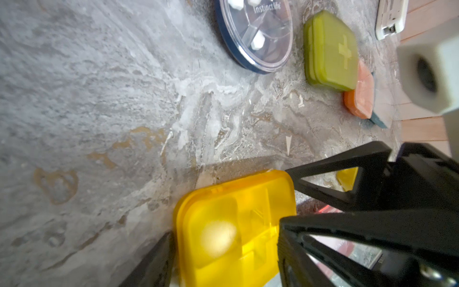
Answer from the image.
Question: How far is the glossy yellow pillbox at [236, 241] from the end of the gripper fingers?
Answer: about 7mm

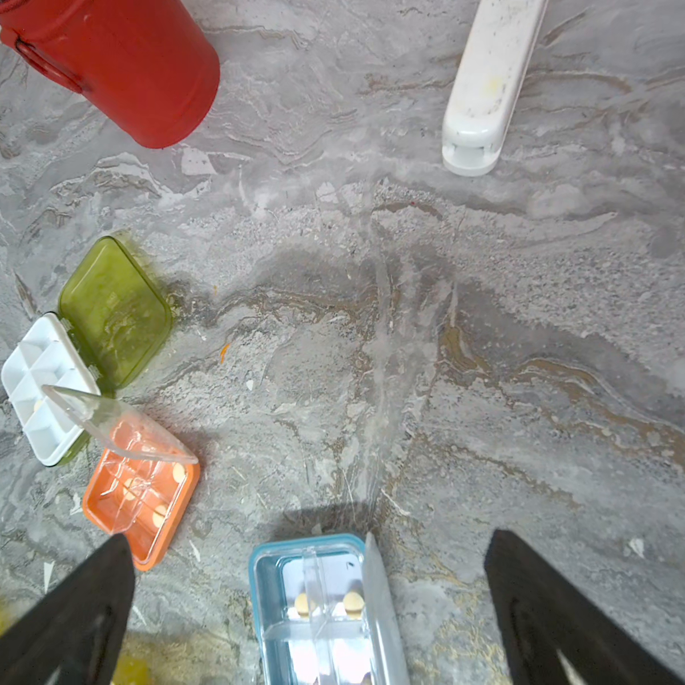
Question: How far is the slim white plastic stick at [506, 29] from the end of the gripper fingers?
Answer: about 227mm

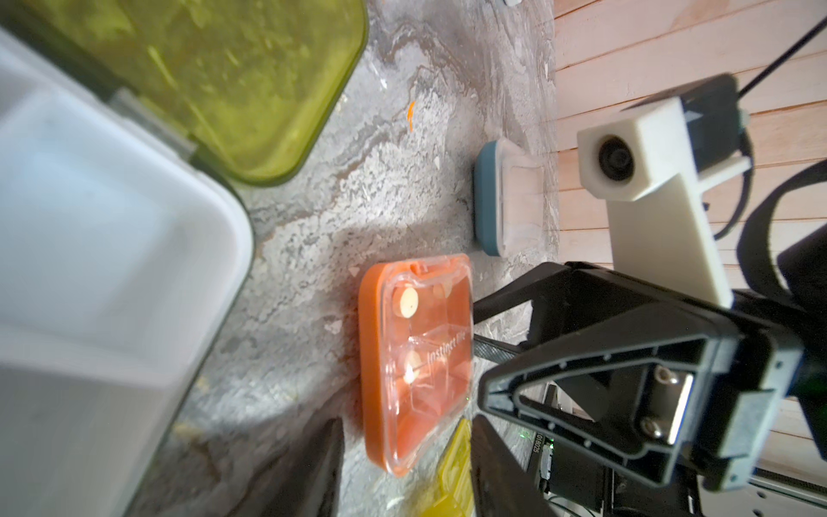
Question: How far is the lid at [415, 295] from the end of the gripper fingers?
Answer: about 42mm

